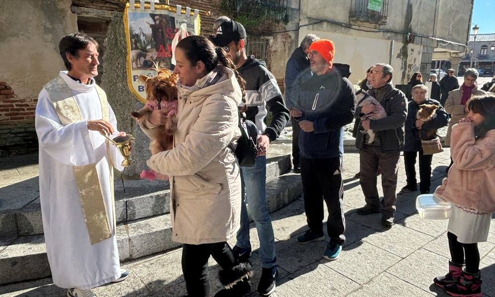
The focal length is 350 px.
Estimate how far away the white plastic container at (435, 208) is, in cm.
283.4
